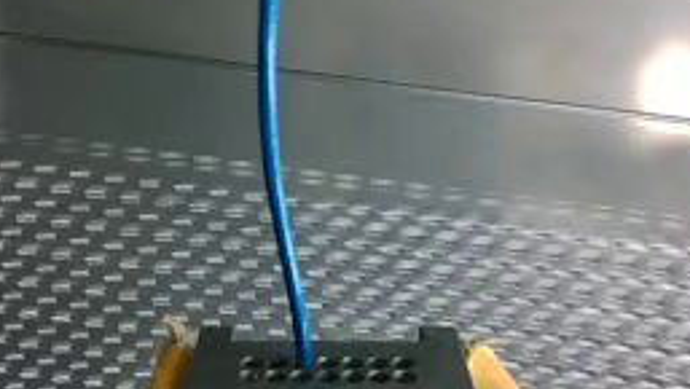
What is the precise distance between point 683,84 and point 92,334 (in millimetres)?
362

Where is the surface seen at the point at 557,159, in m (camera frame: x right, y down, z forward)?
(0.115, -0.019, 0.449)

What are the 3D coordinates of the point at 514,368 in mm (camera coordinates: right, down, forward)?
(100, 104, 477)

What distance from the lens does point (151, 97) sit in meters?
0.449

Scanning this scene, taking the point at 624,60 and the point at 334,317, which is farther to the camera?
the point at 334,317

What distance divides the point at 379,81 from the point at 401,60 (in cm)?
1.6

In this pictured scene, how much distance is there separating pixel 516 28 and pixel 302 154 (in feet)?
0.430

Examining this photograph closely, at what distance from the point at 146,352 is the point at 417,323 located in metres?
0.165

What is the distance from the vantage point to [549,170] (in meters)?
0.451

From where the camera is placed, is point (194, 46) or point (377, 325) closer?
point (194, 46)

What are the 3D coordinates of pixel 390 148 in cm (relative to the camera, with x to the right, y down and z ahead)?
(2.5, -2.5, 45.1)

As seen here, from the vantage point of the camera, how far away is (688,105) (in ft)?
1.447

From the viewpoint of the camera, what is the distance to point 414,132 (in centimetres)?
44.8

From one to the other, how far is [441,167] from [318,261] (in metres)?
0.088

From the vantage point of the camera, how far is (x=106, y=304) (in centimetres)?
47.6

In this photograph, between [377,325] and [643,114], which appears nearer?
[643,114]

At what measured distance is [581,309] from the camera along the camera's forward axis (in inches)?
18.41

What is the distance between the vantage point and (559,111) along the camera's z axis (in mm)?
444

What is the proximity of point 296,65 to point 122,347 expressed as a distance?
0.199 meters

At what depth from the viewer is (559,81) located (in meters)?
0.440

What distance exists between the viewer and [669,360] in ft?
1.551
